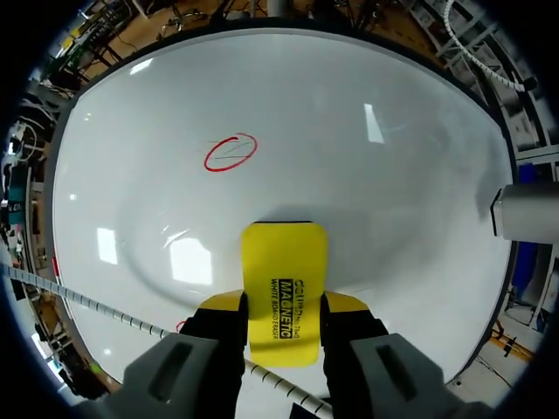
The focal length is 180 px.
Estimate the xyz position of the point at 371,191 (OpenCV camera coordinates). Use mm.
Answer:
(66, -17, 128)

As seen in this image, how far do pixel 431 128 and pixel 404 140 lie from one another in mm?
48

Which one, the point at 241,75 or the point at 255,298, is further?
the point at 241,75

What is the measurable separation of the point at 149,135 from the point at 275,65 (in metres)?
0.130

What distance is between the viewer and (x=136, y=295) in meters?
0.127

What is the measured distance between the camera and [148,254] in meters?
0.127

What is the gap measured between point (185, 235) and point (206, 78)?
14.1cm

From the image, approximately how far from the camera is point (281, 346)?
0.314 feet

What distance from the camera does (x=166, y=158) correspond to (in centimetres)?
12.6

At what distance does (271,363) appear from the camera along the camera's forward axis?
0.095 metres

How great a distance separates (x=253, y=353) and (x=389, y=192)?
15.6 centimetres

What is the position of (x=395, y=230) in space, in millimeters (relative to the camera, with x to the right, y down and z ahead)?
(90, 13, 129)

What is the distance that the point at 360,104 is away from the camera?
126 millimetres

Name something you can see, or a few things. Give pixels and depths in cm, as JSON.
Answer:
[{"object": "eraser", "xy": [285, 266], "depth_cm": 9.9}]

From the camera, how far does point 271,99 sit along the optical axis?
4.94 inches

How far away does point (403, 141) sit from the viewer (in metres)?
0.128

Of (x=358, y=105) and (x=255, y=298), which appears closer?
(x=255, y=298)
